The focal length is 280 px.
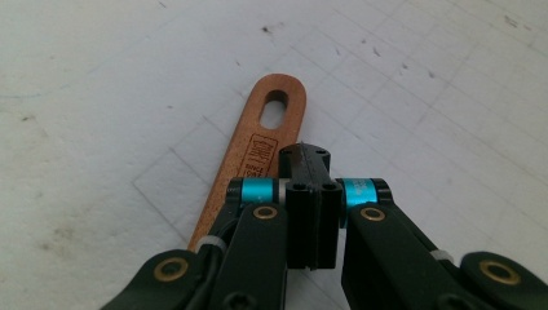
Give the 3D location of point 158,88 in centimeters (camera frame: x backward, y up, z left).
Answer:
(-12.3, 2.9, 5.0)

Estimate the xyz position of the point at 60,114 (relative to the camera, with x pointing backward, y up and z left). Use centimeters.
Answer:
(-11.3, 1.6, 8.7)

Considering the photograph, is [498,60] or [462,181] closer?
[462,181]

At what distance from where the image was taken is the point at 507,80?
0.142 meters

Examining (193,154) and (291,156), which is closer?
(291,156)

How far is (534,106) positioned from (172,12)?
187 millimetres

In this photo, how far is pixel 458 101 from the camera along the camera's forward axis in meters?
0.134

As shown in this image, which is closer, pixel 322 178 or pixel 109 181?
pixel 322 178

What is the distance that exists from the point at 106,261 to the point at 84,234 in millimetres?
13

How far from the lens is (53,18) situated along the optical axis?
0.135 metres

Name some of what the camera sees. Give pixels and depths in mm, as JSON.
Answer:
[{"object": "wooden utensil handle", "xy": [266, 132], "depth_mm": 106}]

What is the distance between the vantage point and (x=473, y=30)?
0.157 m

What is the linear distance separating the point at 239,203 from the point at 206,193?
0.128 ft

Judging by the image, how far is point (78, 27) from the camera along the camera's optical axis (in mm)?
134

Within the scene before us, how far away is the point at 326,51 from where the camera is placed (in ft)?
0.460

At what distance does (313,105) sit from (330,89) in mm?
13

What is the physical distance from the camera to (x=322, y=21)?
149mm

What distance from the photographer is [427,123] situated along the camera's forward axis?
127 mm
